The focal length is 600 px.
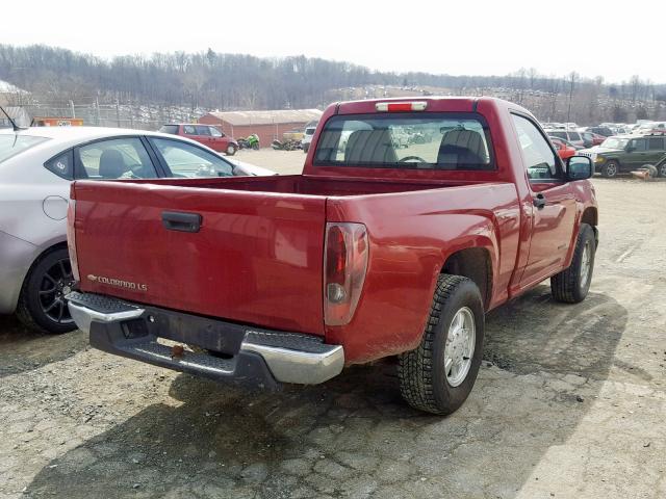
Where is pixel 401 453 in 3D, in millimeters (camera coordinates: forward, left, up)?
(3109, -354, -1062)

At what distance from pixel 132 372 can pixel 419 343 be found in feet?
6.96

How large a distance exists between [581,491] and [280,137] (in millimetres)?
60836

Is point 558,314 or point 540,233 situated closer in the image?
point 540,233

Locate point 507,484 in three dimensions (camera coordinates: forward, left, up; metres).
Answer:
(2.83, -0.82, -1.11)

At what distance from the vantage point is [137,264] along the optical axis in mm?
3098

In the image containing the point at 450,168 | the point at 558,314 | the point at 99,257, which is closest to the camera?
the point at 99,257

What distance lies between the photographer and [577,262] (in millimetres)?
5574

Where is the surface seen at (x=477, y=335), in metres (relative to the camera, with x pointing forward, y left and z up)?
(3.65, -0.88, -0.52)

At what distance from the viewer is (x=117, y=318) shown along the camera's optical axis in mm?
3059

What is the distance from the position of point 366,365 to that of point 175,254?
6.11 ft

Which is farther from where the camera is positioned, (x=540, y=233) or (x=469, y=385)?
(x=540, y=233)

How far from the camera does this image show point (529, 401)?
3678mm

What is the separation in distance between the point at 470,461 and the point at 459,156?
2.20 m

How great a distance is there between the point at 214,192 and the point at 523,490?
2.00 m

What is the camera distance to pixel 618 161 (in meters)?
22.8

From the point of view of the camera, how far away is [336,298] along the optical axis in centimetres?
260

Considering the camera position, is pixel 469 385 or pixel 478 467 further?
pixel 469 385

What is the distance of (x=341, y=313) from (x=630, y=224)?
10192 mm

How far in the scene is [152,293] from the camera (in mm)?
3098

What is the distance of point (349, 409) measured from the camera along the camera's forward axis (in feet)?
11.9

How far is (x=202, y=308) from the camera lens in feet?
9.62

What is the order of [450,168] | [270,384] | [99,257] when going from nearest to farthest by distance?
1. [270,384]
2. [99,257]
3. [450,168]
